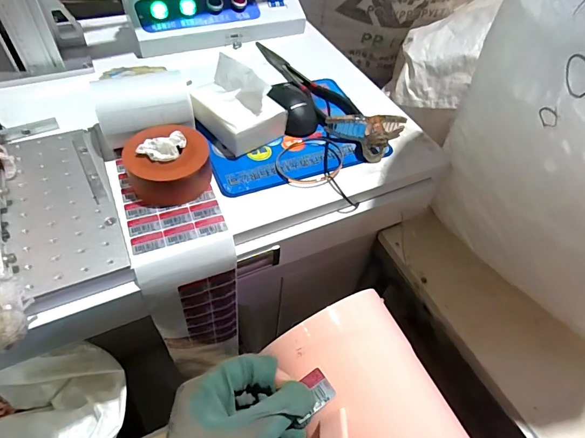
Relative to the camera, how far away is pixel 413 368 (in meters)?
0.33

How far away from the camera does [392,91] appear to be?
79.8 centimetres

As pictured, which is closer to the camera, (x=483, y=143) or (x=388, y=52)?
(x=483, y=143)

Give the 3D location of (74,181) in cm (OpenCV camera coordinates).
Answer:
(-26.0, -4.5, 45.4)

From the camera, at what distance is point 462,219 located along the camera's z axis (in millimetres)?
539

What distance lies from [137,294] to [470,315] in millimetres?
423

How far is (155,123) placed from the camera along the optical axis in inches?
18.50

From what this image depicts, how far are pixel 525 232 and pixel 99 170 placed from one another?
502 mm

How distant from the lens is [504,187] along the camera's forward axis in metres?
0.42

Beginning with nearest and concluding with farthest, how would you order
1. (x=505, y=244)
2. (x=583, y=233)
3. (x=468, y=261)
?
(x=583, y=233)
(x=505, y=244)
(x=468, y=261)

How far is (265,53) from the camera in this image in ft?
2.26

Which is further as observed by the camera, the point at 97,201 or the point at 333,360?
the point at 97,201

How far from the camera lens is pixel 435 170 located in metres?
0.55

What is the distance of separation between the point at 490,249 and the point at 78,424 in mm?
653

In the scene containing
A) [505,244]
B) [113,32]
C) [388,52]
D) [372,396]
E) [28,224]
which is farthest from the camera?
[388,52]

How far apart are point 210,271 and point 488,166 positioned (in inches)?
13.43

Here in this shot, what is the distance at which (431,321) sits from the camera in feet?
1.77

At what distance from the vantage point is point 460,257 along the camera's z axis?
1.838 ft

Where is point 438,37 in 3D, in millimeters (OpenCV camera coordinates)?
(291, -361, 758)

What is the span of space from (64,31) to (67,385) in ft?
1.95

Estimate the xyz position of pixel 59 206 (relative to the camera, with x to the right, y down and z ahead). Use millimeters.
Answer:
(-264, -14, 432)

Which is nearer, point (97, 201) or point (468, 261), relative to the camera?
point (97, 201)

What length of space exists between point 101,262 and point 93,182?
0.11 metres
